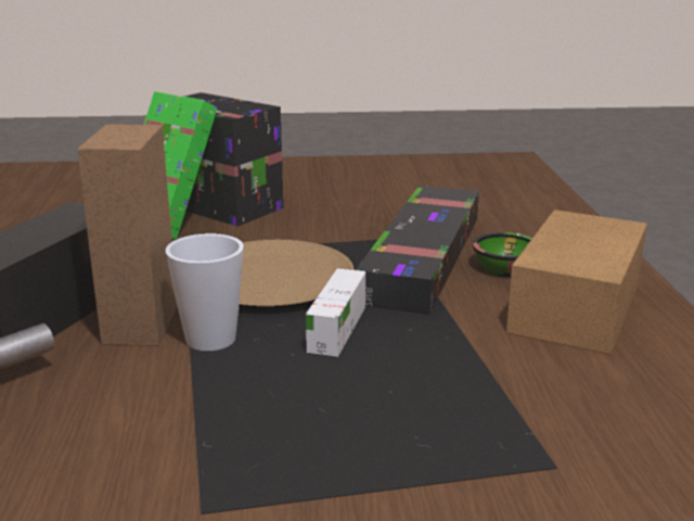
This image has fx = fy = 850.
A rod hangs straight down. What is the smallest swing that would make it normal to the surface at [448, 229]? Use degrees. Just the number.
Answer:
0
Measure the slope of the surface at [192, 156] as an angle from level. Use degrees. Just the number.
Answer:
89
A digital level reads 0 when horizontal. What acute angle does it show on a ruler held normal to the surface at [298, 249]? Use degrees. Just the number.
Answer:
66
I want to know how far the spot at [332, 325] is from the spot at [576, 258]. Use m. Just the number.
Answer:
0.20
